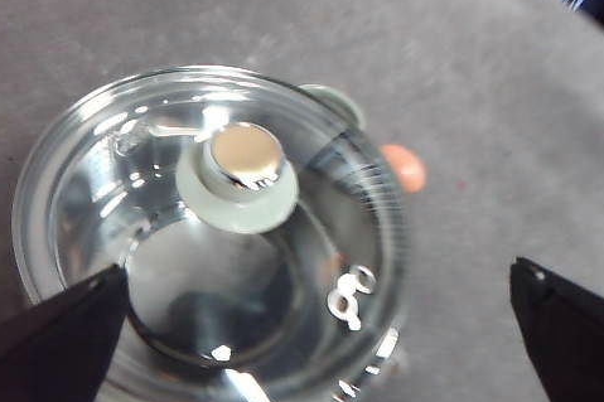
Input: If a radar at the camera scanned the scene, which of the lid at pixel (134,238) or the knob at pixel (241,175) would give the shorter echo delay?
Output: the knob
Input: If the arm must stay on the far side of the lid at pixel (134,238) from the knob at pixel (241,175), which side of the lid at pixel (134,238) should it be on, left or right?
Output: left
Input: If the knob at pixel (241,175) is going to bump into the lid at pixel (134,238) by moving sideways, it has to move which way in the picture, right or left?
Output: left
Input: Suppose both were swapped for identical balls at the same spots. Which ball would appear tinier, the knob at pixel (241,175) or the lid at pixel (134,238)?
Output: the lid
